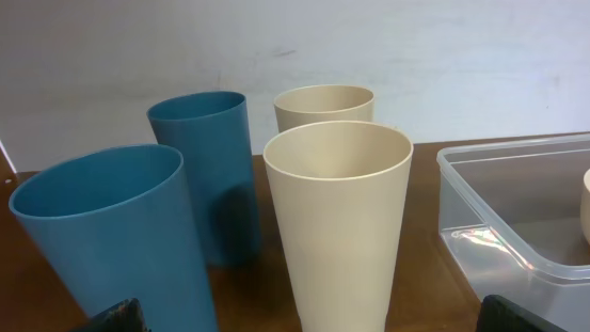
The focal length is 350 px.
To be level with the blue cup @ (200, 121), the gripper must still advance 208 millimeters.
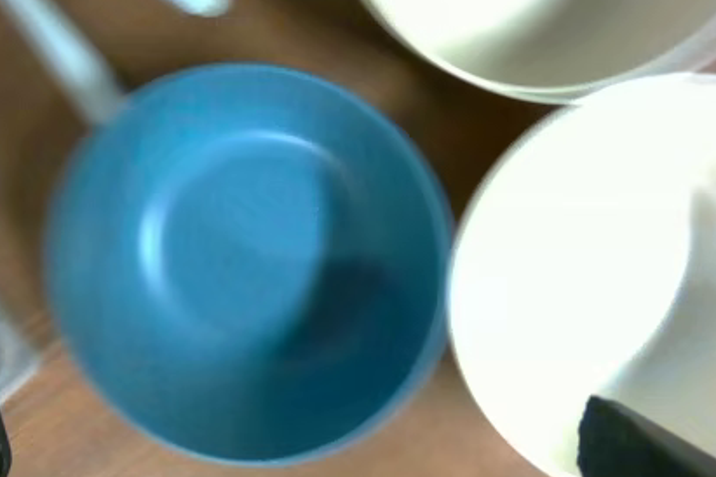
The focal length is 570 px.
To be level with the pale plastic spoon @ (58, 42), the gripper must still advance 234 millimeters.
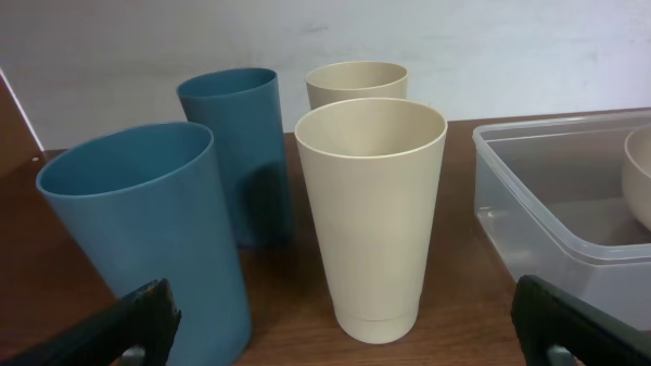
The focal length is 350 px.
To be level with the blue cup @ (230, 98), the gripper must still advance 208 millimeters.
